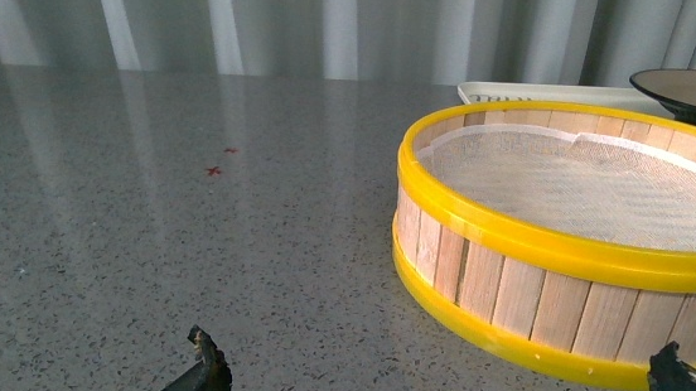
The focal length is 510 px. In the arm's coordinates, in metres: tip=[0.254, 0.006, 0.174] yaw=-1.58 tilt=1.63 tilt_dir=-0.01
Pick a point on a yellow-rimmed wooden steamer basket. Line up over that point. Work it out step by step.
Yellow-rimmed wooden steamer basket: pixel (576, 308)
Where the gripper would land: below the picture
Offset right in the picture ≈ 0.066 m
Offset up in the picture ≈ 0.090 m
Picture right, in the arm's axes = (cos(yaw), sin(yaw)) = (cos(-1.58), sin(-1.58)) = (-0.009, -1.000)
Picture up, in the arm's axes = (-sin(yaw), cos(yaw)) = (1.000, -0.009)
Move = offset right × picture right + offset up × picture up = 0.066 × (-0.009, -1.000) + 0.090 × (1.000, -0.009) = (0.089, -0.067) m
New position = tip + move = (0.254, 0.006) + (0.089, -0.067) = (0.343, -0.061) m
Distance to move = √(0.089² + (-0.067)²) = 0.111 m
Lined up before the move (within 0.02 m)? 0.111 ≥ 0.02, so no
